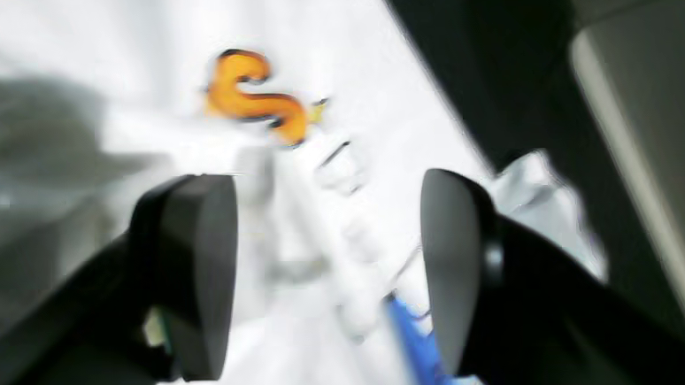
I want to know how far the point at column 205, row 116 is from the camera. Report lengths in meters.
About 0.232 m.
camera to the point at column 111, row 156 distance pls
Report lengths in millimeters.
About 198 mm.
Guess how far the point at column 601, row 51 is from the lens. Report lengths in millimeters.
About 560 mm.
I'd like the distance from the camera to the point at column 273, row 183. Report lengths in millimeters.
About 256 mm.
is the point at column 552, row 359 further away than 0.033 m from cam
Yes.
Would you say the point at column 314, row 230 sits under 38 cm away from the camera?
Yes.
